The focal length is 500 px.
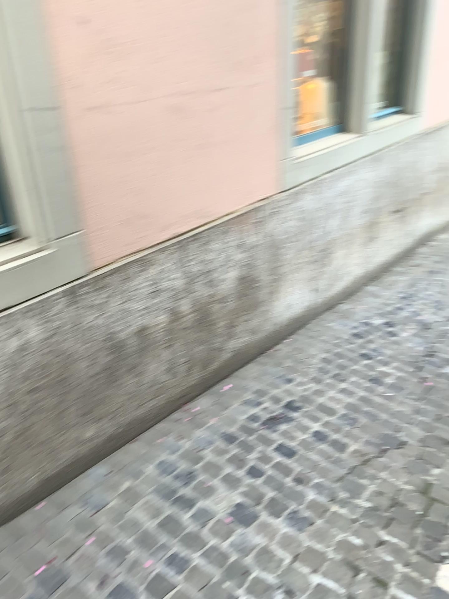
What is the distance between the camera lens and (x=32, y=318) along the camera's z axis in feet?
5.75

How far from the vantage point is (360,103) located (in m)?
3.42

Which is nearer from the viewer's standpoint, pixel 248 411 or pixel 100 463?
pixel 100 463

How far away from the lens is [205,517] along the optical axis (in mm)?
1898

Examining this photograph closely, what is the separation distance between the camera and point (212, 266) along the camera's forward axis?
2.57 metres

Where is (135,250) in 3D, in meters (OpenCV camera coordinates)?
(-0.37, -0.18, 2.08)

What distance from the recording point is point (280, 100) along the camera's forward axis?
2635 millimetres

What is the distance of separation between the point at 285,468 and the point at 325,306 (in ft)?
5.81

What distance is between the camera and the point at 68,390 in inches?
76.8

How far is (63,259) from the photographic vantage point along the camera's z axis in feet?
6.00

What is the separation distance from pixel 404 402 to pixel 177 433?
1220 mm

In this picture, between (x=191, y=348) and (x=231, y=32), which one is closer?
(x=231, y=32)

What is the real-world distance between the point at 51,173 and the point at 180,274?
0.81 metres

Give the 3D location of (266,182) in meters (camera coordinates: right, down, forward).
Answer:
(0.24, -0.60, 2.71)

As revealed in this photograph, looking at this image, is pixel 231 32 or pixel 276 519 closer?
pixel 276 519

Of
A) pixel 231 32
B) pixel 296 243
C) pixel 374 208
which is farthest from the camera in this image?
pixel 374 208

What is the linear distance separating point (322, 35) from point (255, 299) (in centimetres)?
183

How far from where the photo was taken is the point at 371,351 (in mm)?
3145

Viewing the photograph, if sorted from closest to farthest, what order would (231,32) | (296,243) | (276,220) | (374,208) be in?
1. (231,32)
2. (276,220)
3. (296,243)
4. (374,208)

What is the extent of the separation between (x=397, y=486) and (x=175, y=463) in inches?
37.4

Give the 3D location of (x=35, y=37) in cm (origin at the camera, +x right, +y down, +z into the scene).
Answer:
(-58, -79, 153)

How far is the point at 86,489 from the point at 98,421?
27cm

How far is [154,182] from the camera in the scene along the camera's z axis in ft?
6.98
